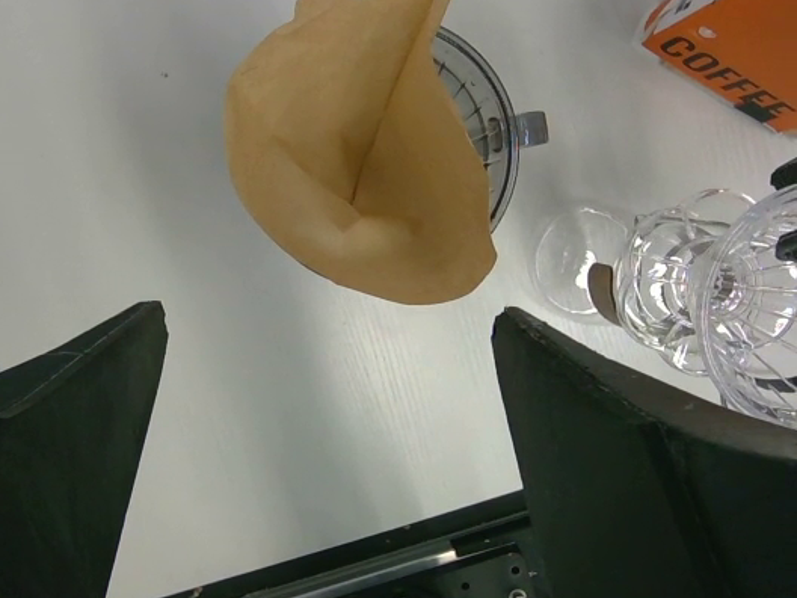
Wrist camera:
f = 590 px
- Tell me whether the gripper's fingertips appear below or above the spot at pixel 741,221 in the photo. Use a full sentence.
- The gripper's fingertips appear below the spot at pixel 741,221 in the photo.
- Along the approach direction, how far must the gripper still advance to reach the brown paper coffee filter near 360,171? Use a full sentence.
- The brown paper coffee filter near 360,171 lies ahead of the gripper tips, along the gripper axis, by 12.4 centimeters.
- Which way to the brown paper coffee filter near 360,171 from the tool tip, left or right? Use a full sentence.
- To reach the brown paper coffee filter near 360,171, the hand has to go right.
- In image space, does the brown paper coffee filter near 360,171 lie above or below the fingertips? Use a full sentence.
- The brown paper coffee filter near 360,171 appears above the fingertips in the shot.
